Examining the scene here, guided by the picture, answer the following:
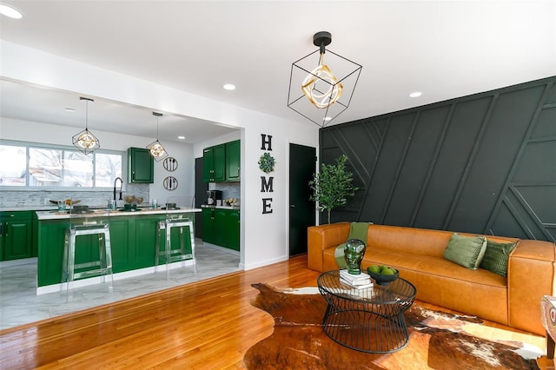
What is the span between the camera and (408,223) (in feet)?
13.6

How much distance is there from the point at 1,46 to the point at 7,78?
0.93ft

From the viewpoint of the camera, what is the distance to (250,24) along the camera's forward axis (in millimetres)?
2068

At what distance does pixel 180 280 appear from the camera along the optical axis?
3.56 meters

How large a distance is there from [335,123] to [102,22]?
4005 mm

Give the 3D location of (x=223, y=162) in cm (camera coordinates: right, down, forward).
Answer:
(-120, -49, 552)

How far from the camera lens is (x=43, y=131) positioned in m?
5.00

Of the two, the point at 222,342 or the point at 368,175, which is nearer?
the point at 222,342

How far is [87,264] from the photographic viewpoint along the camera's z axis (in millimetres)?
3266

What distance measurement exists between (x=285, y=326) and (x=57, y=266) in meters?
3.01

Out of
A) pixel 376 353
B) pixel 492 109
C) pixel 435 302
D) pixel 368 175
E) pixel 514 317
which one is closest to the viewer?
pixel 376 353

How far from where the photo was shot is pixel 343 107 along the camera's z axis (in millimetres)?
4074

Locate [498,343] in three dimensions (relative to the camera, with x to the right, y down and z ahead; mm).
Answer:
(1849, 1331, 2090)

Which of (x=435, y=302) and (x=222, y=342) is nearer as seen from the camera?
(x=222, y=342)

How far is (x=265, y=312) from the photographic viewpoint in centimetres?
264

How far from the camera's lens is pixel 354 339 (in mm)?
2127

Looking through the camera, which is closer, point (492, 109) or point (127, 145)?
point (492, 109)

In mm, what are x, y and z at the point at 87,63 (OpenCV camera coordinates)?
(-2069, -1315, 2701)

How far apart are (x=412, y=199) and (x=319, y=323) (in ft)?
9.04

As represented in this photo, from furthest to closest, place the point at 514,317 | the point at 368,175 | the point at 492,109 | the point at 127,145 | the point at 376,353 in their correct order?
1. the point at 127,145
2. the point at 368,175
3. the point at 492,109
4. the point at 514,317
5. the point at 376,353

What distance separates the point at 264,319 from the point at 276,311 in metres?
0.20

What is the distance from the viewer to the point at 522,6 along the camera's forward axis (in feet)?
6.10

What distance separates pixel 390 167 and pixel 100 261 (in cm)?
471
